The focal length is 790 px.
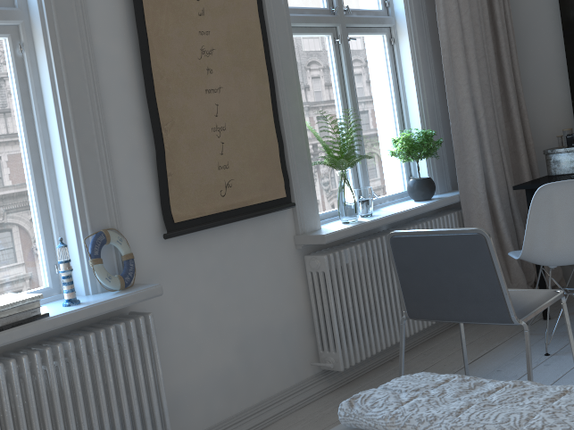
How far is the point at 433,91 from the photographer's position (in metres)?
4.66

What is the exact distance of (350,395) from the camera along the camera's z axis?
3.67m

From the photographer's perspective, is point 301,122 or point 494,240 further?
point 494,240

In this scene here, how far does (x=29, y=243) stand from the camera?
279 cm

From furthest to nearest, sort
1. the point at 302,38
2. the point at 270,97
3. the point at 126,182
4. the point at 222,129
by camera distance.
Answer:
the point at 302,38 > the point at 270,97 > the point at 222,129 > the point at 126,182

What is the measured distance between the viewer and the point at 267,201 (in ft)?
11.5

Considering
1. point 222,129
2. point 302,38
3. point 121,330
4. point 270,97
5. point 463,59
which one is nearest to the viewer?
point 121,330

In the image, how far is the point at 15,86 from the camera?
2763mm

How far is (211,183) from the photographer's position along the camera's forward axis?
327cm

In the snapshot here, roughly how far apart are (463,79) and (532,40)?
0.82 meters

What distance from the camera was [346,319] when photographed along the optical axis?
12.2 feet

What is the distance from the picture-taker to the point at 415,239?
2.96m

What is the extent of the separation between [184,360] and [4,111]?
1.19 metres

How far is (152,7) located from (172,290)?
1118mm

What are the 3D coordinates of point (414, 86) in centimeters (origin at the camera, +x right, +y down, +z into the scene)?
(73, -74, 456)

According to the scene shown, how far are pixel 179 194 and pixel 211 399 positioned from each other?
0.85 m

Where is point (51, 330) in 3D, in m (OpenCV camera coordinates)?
(-0.75, 0.37, 2.51)

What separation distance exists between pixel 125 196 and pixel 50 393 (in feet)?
2.58

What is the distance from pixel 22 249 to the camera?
2.77m

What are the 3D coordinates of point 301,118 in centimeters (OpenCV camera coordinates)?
(7, -46, 374)

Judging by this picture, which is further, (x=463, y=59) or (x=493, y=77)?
(x=493, y=77)

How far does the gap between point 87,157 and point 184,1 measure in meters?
0.81

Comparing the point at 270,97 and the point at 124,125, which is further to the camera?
the point at 270,97
